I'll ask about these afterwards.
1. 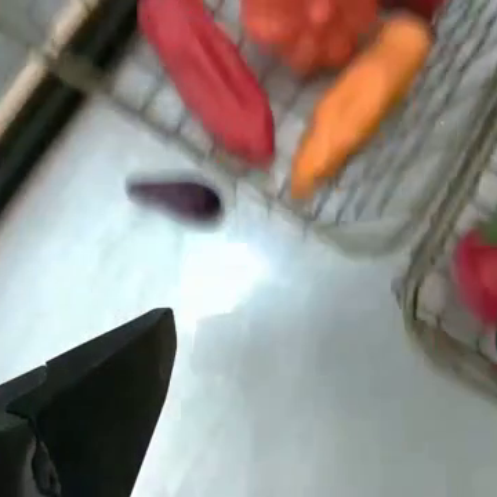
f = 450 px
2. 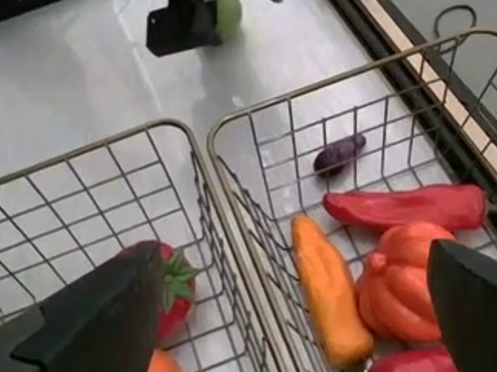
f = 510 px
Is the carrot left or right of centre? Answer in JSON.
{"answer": "right"}
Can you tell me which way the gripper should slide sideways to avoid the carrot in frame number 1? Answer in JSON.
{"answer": "left"}
